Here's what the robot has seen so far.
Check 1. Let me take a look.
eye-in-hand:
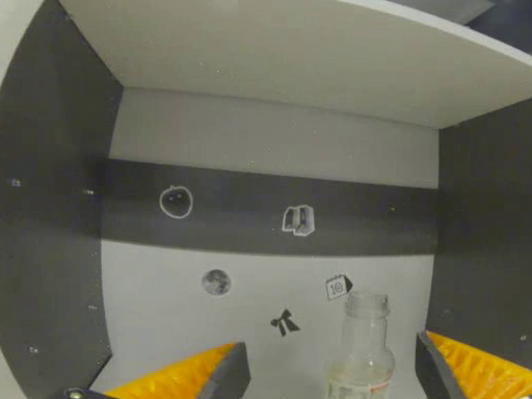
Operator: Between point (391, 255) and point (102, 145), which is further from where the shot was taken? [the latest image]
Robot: Point (391, 255).
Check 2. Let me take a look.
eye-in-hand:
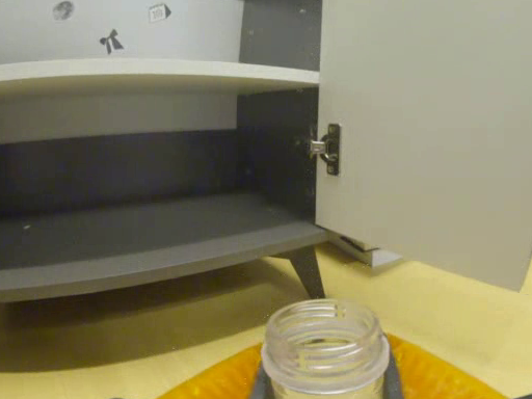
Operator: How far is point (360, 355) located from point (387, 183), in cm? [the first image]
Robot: 30.3 centimetres.
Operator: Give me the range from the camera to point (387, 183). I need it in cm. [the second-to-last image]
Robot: 47.3 centimetres.
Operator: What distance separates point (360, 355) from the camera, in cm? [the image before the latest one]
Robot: 25.7 centimetres.
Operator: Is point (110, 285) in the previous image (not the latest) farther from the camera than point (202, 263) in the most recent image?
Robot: Yes.
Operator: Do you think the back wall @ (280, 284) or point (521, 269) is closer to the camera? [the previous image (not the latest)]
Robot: Point (521, 269).
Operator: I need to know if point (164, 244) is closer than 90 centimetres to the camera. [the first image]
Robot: Yes.
